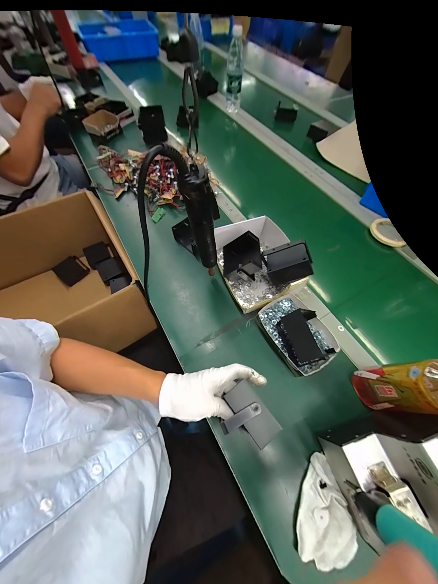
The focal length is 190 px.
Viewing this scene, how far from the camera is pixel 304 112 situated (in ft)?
2.687

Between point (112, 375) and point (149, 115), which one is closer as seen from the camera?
point (112, 375)

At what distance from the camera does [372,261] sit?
1.733 ft

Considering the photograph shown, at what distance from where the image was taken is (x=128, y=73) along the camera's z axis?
1.021 metres

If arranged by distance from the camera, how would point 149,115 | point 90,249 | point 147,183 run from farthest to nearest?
point 90,249
point 149,115
point 147,183

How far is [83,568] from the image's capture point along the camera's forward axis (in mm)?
193

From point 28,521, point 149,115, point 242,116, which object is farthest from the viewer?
point 242,116

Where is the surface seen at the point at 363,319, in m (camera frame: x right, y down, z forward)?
(0.509, 0.096, 0.680)

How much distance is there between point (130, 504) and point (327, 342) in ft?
1.321

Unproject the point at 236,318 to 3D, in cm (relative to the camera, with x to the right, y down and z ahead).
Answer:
(3.8, 5.8, 42.8)

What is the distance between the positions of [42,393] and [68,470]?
0.321ft

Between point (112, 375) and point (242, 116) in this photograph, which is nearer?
point (112, 375)

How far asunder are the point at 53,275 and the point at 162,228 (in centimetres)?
50.0

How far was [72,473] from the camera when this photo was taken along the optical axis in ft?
0.764

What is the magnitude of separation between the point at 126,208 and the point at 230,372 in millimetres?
552

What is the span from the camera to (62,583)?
174 millimetres

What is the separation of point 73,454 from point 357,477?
0.364 metres

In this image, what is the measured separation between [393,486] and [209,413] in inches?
9.23

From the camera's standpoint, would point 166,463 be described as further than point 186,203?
Yes

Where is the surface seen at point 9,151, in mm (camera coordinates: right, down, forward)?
(-618, -416, 569)

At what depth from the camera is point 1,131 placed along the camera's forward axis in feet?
1.884

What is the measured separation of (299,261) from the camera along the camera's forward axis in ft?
1.248

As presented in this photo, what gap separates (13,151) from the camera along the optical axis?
58.9 centimetres
